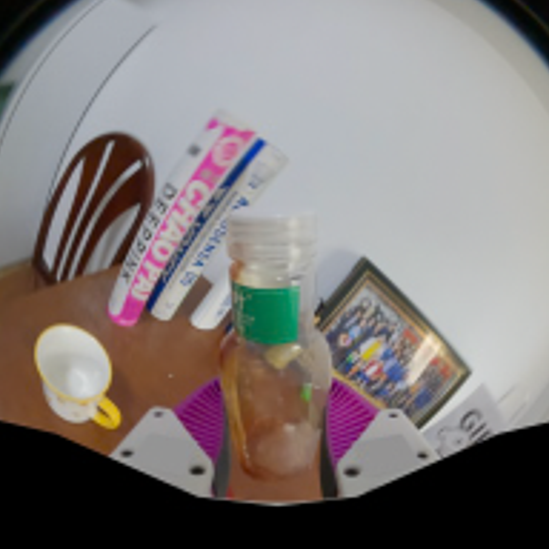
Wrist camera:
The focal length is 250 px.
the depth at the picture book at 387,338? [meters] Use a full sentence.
The distance from the camera to the picture book at 387,338 is 0.637m.
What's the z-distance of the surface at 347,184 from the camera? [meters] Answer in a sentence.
The distance between the camera and the surface at 347,184 comes out to 0.622m.
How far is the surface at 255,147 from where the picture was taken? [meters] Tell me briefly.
The surface at 255,147 lies at roughly 0.364m from the camera.
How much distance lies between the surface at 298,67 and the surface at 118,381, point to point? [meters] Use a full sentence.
A string stretched from the surface at 298,67 to the surface at 118,381 would measure 0.886m.
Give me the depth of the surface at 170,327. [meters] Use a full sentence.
In this image, the depth of the surface at 170,327 is roughly 0.471m.
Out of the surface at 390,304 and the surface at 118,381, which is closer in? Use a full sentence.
In the depth comparison of the surface at 390,304 and the surface at 118,381, the closer one is the surface at 118,381.
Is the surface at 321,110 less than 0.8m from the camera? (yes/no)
Yes.
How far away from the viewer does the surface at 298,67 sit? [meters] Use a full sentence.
Relative to the camera, the surface at 298,67 sits at a depth of 0.555m.
